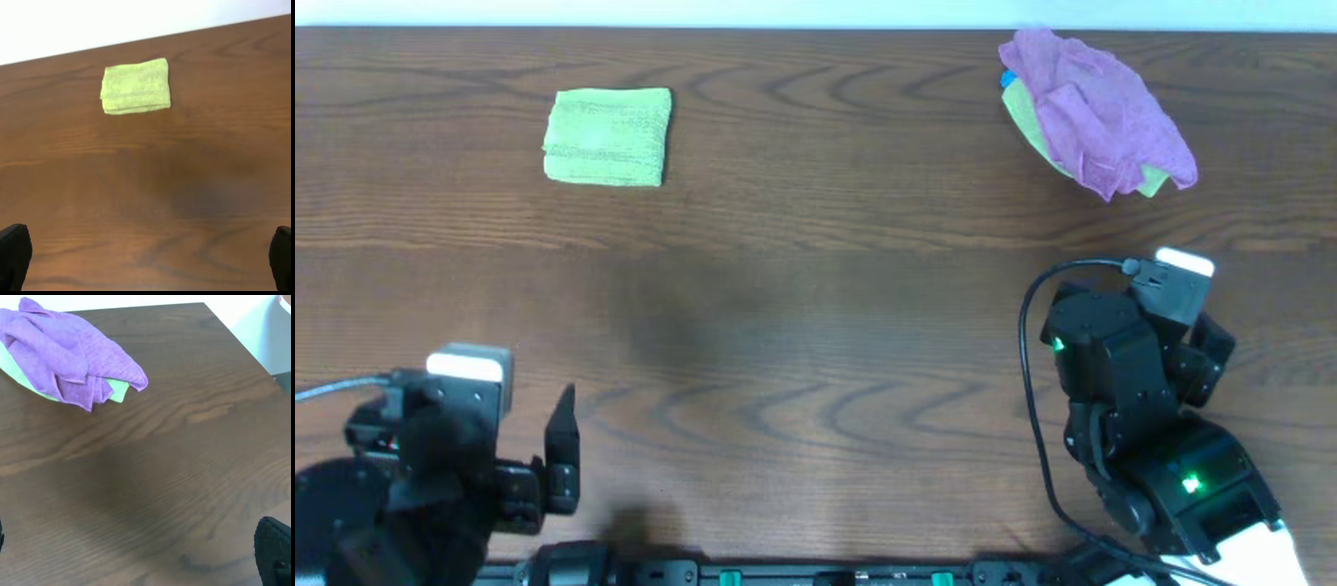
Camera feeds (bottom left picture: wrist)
Tell me how far the end effector's fingertips are from the purple cloth @ [65, 355].
A. 32.5 cm B. 70.1 cm
-> A
